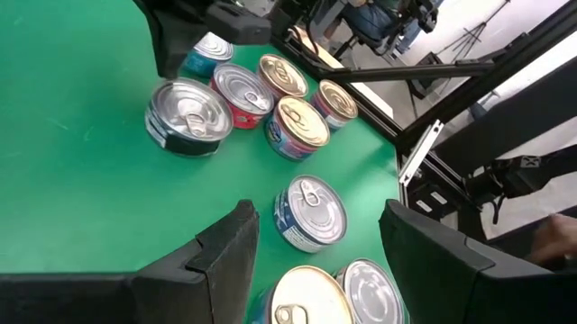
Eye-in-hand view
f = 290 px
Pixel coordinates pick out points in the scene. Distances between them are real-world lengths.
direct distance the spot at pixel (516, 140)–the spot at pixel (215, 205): 314.2 cm
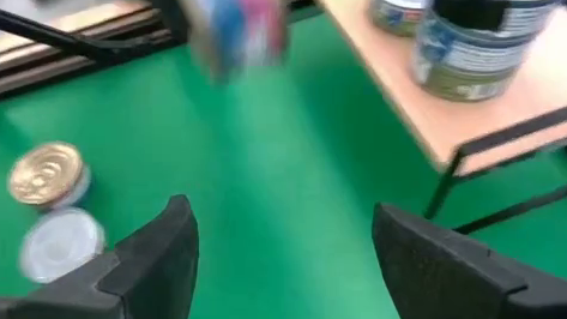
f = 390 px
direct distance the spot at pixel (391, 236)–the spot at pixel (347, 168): 37.3 cm
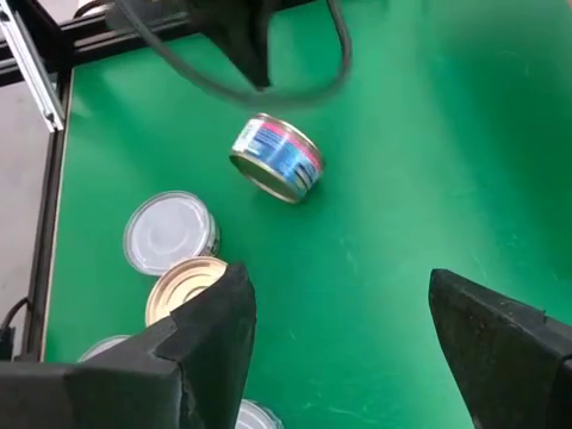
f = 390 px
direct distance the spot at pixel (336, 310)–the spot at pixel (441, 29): 35.7 cm
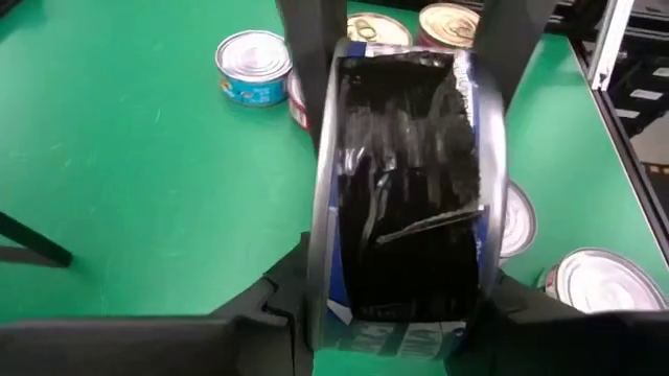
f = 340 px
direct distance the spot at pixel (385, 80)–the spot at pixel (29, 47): 48.6 cm
